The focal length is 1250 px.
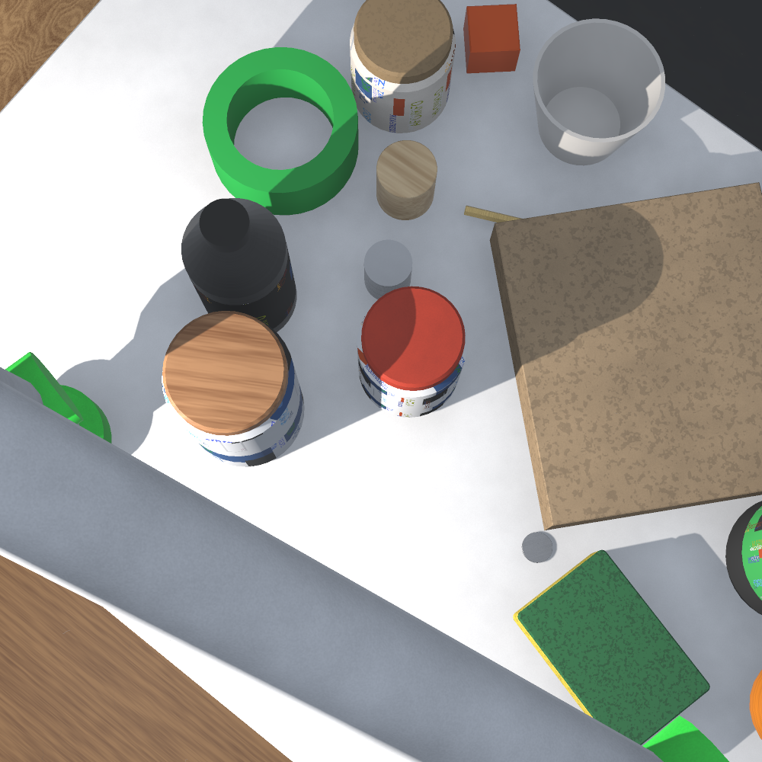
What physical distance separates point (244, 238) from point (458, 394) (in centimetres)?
22.3

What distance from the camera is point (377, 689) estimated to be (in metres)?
0.382

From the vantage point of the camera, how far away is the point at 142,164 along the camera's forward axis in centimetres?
93.2

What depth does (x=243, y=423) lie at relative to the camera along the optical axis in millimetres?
752

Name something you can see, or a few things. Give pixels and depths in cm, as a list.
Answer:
- bottle (240, 261): 77.2 cm
- jar (234, 388): 75.7 cm

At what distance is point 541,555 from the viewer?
875 millimetres

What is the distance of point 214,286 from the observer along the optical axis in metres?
0.787

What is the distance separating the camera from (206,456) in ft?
2.918

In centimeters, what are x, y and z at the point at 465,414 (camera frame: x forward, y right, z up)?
(89.7, 6.0, -2.4)

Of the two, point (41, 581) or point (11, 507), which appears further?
point (41, 581)

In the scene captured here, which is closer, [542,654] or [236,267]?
[236,267]

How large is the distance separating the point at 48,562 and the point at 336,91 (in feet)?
2.002

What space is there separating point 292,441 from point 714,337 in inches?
11.88

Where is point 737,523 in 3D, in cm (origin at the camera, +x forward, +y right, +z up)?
(87.6, 24.9, -9.9)

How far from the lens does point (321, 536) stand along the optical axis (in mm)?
879

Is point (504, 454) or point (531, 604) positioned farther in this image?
point (504, 454)

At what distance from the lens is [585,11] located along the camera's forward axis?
1612mm

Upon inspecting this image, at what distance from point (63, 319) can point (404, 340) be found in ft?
0.879
